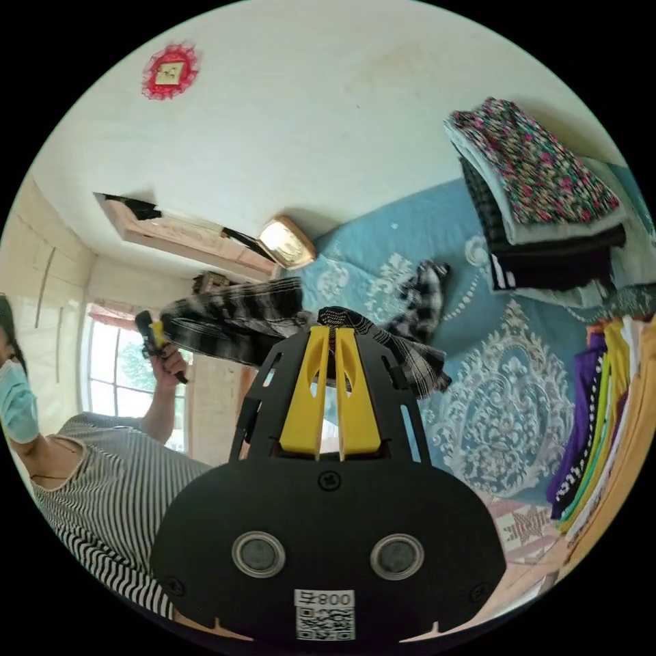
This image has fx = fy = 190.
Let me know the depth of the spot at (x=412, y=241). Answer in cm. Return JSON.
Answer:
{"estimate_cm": 58.4}
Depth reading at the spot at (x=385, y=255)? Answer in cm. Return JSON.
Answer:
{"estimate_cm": 67.0}
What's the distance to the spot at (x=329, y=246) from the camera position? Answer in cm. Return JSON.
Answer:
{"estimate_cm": 96.8}
